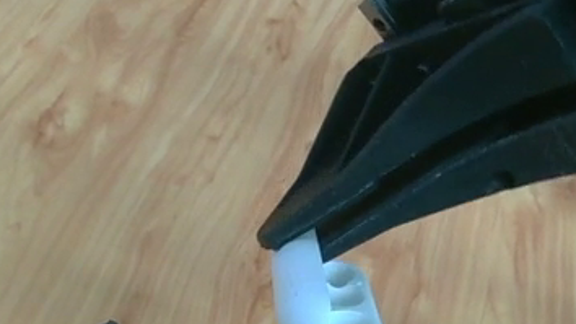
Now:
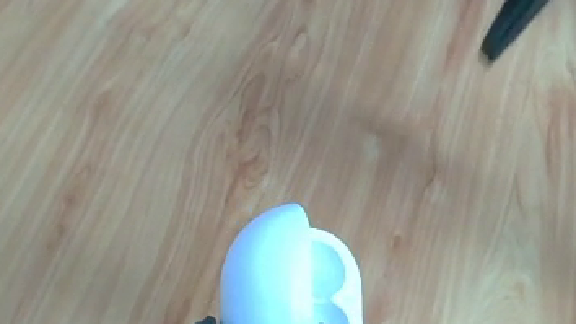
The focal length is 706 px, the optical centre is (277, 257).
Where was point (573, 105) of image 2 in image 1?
[536, 222]
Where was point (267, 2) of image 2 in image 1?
[276, 150]
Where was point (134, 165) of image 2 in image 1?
[173, 291]
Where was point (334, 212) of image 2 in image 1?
out of view
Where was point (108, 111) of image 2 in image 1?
[151, 248]
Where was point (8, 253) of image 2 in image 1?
out of view
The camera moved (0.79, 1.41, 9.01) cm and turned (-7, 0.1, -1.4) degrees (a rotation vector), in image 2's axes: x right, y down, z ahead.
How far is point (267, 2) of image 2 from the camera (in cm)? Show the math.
Same point in image 1: (276, 150)
Lens distortion: small
Without the rotation = (276, 150) rotated by (7, -0.1, 1.4) degrees = (278, 60)
Shift in y = 60 - 2 = 58 px
Pixels from centre = 60 - 257 = -197 px
Depth = (focal length · move down - pixels from centre · move ahead) / shift = (706 · 1.41 - (-197) · 9.01) / 58 = (995.46 - (-1774.97)) / 58 = 2770.43 / 58 = 47.8 cm
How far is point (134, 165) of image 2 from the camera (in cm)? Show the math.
Same point in image 1: (173, 291)
Lens distortion: small
Without the rotation = (173, 291) rotated by (7, -0.1, 1.4) degrees = (172, 202)
Shift in x = 172 - 134 = 38 px
Pixels from centre = 172 - 277 = -105 px
Depth = (focal length · move right - pixels from centre · move ahead) / shift = (706 · 0.79 - (-105) · 9.01) / 38 = (557.74 - (-946.05)) / 38 = 1503.79 / 38 = 39.6 cm
